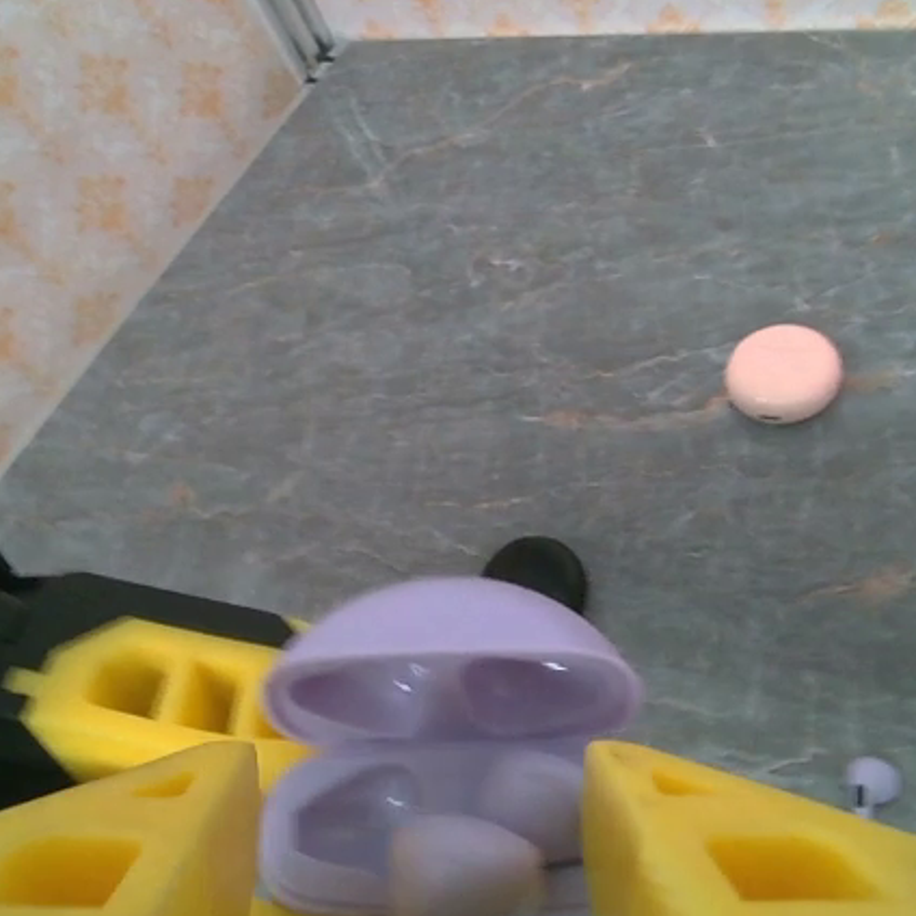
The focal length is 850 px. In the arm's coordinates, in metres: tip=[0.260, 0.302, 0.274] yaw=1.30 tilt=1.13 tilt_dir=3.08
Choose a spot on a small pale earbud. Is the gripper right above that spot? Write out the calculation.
Small pale earbud: at (869, 780)
Going straight down, the gripper lands at: (438, 790)
Error right in the picture ≈ 0.061 m
Error up in the picture ≈ 0.055 m
Picture right, in the arm's axes = (cos(yaw), sin(yaw)) = (cos(1.30), sin(1.30)) = (0.267, 0.964)
Picture up, in the arm's axes = (-sin(yaw), cos(yaw)) = (-0.964, 0.267)
Move = error right × picture right + error up × picture up = 0.061 × (0.267, 0.964) + 0.055 × (-0.964, 0.267) = (-0.037, 0.073) m
Goal = tip + move = (0.260, 0.302) + (-0.037, 0.073) = (0.223, 0.375) m
Distance to move = √((-0.037)² + 0.073²) = 0.082 m
Lined up (within 0.02 m)? 0.082 ≥ 0.02, so no
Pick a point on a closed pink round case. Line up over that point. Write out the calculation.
Closed pink round case: at (783, 372)
Going straight down, the gripper lands at: (438, 790)
Error right in the picture ≈ 0.076 m
Error up in the picture ≈ 0.230 m
Picture right, in the arm's axes = (cos(yaw), sin(yaw)) = (cos(1.30), sin(1.30)) = (0.267, 0.964)
Picture up, in the arm's axes = (-sin(yaw), cos(yaw)) = (-0.964, 0.267)
Move = error right × picture right + error up × picture up = 0.076 × (0.267, 0.964) + 0.230 × (-0.964, 0.267) = (-0.201, 0.135) m
Goal = tip + move = (0.260, 0.302) + (-0.201, 0.135) = (0.059, 0.437) m
Distance to move = √((-0.201)² + 0.135²) = 0.242 m
Lined up to begin with (within 0.02 m)? 0.242 ≥ 0.02, so no
